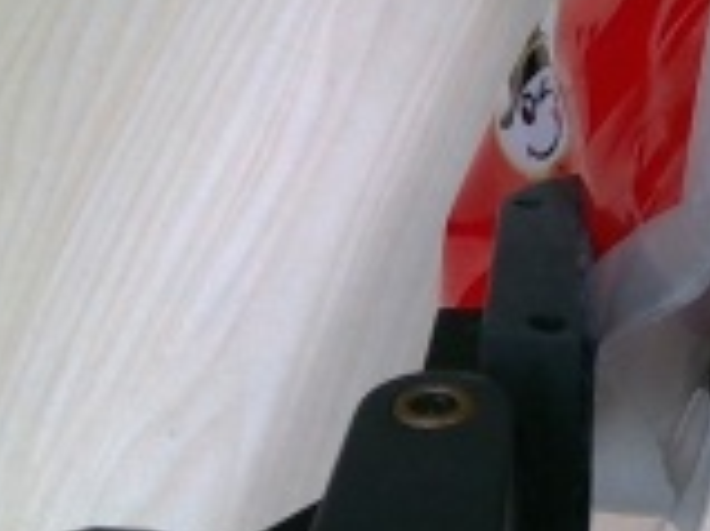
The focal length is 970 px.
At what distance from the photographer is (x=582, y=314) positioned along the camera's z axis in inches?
3.46

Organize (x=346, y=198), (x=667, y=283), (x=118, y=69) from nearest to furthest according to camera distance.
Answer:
(x=667, y=283) < (x=346, y=198) < (x=118, y=69)

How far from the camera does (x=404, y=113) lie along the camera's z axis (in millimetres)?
361

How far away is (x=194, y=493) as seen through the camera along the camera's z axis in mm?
339

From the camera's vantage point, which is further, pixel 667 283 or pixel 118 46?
pixel 118 46

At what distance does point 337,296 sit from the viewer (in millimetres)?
347

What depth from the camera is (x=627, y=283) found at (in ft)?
0.340

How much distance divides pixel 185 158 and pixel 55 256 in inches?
2.18

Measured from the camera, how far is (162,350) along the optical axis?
35.5 cm

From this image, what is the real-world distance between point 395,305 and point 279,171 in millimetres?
66

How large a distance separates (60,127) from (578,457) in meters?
0.334

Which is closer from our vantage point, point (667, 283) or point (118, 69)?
point (667, 283)

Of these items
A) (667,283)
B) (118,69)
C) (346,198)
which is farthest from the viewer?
(118,69)

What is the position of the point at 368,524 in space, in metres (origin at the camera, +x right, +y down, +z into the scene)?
(0.001, 0.017, 0.066)

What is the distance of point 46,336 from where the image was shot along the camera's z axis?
36.5cm

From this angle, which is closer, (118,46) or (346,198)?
(346,198)

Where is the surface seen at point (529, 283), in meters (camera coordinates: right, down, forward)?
(0.017, 0.002, 0.093)

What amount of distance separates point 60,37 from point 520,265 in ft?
1.106

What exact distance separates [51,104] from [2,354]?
0.093 metres

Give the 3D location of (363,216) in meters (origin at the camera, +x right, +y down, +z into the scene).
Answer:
(0.005, -0.017, 0.353)

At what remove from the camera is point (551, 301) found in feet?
0.292

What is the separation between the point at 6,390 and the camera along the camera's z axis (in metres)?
0.363
